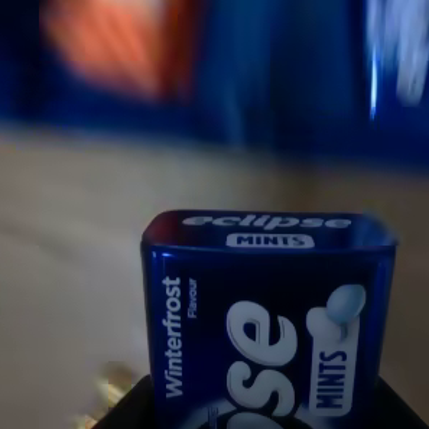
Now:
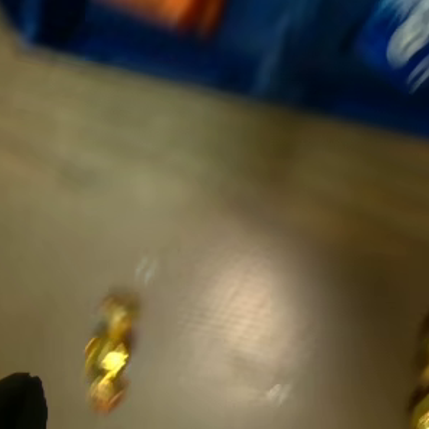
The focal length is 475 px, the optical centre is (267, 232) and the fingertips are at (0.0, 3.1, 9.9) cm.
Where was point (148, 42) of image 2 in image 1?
[119, 105]
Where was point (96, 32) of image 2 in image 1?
[64, 101]
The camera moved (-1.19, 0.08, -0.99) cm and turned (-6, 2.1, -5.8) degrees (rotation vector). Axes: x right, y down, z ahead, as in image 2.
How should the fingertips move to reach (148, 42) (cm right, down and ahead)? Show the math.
In image 1: (119, 105)
Lens distortion: small
With the camera's turn undone = (119, 105) rotated by (6, -2.1, 5.8) degrees = (111, 32)
Parallax in x = 111 - 148 = -37 px
Pixels from centre = 111 - 267 = -156 px
Depth = (focal length × move right - pixels from centre × move ahead) / parallax = (475 × (-1.19) - (-156) × (-0.99)) / (-37) = (-565.25 - 154.44) / (-37) = -719.69 / (-37) = 19.5 cm
Right of the camera = (x - centre x) × depth / focal length = (148 - 267) × 19.5 / 475 = -4.9 cm
Down from the camera = (y - centre y) × depth / focal length = (42 - 232) × 19.5 / 475 = -7.8 cm
Offset = (right, down, depth) - fingertips = (-4.9, -7.8, 19.5) - (0.0, 3.1, 9.9) = (-4.9, -10.9, 9.6) cm
Between the fingers? no
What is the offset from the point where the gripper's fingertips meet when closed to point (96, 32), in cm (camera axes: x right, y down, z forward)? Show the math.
In image 1: (64, 101)
Lens distortion: small
With the camera's turn undone = (64, 101) rotated by (6, -2.1, 5.8) degrees = (53, 21)
Parallax in x = 53 - 96 = -43 px
Pixels from centre = 53 - 267 = -214 px
Depth = (focal length × move right - pixels from centre × move ahead) / parallax = (475 × (-1.19) - (-214) × (-0.99)) / (-43) = (-565.25 - 211.86) / (-43) = -777.11 / (-43) = 18.1 cm
Right of the camera = (x - centre x) × depth / focal length = (96 - 267) × 18.1 / 475 = -6.5 cm
Down from the camera = (y - centre y) × depth / focal length = (32 - 232) × 18.1 / 475 = -7.6 cm
Offset = (right, down, depth) - fingertips = (-6.5, -7.6, 18.1) - (0.0, 3.1, 9.9) = (-6.5, -10.7, 8.2) cm
Between the fingers? no
